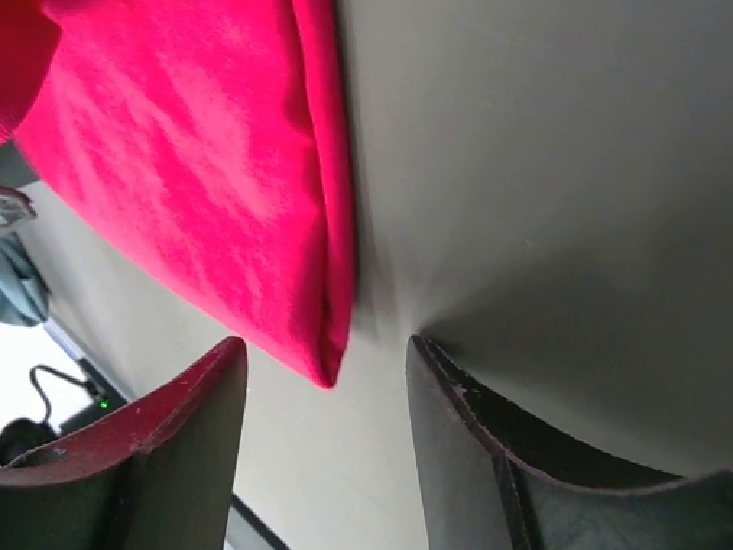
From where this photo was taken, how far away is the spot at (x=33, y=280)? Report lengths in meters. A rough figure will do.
The camera is 0.59 m from the spot at (x=33, y=280).
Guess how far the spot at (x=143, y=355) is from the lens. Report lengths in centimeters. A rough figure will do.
The spot at (x=143, y=355) sits about 43 cm away.
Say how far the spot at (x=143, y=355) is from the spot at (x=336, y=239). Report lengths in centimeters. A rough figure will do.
34 cm
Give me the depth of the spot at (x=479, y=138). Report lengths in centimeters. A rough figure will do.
Looks like 10 cm.
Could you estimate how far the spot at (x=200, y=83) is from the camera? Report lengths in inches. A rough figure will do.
Roughly 5 in from the viewpoint.
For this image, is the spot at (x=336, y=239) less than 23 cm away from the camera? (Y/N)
Y
